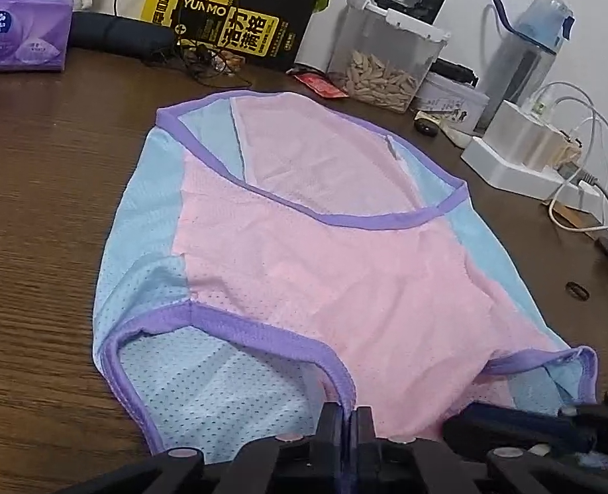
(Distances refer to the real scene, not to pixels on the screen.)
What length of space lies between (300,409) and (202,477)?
0.08 metres

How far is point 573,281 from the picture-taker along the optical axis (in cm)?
37.5

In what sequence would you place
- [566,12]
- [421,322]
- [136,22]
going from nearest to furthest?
[421,322] → [136,22] → [566,12]

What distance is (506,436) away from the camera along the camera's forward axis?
16.1cm

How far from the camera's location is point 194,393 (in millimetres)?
162

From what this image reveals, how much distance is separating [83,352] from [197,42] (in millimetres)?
444

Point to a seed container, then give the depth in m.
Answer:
(383,50), 0.545 m

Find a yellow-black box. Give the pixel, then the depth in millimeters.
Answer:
(237, 24), 516 millimeters

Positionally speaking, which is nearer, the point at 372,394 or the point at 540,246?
the point at 372,394

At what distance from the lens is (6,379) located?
149mm

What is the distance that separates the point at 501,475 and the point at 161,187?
238 mm

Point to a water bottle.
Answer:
(535, 44)

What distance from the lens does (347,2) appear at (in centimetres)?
57.6

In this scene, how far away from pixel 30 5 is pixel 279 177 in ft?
0.85

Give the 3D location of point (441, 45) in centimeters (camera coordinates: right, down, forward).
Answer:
(15.8, -24.4, 54.1)

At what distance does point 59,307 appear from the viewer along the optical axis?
7.25 inches

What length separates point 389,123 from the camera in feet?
1.78

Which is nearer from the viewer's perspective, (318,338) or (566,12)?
(318,338)

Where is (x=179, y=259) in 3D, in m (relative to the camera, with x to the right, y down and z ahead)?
(-0.056, 0.005, 0.218)

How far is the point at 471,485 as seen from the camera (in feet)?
0.24
